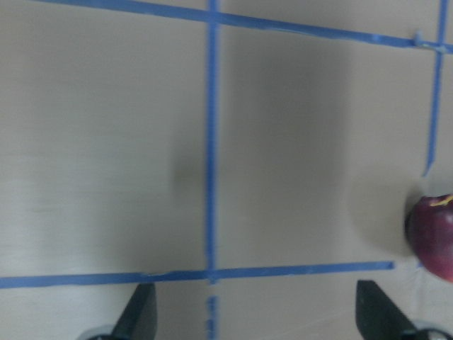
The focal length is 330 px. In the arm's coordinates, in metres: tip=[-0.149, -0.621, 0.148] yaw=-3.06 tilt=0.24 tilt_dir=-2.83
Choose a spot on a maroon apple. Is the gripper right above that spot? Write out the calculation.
Maroon apple: at (429, 219)
Going straight down, the gripper lands at: (205, 222)
Offset right in the image ≈ 0.224 m
Offset up in the image ≈ -0.006 m
Image right, in the arm's axes = (cos(yaw), sin(yaw)) = (cos(-3.06), sin(-3.06)) = (-0.997, -0.082)
Image up, in the arm's axes = (-sin(yaw), cos(yaw)) = (0.082, -0.997)
Move = offset right × image right + offset up × image up = 0.224 × (-0.997, -0.082) + (-0.006) × (0.082, -0.997) = (-0.224, -0.012) m
Target = tip + move = (-0.149, -0.621) + (-0.224, -0.012) = (-0.373, -0.633) m
Length of the move = √((-0.224)² + (-0.012)²) = 0.224 m
Lined up (within 0.02 m)? 0.224 ≥ 0.02, so no
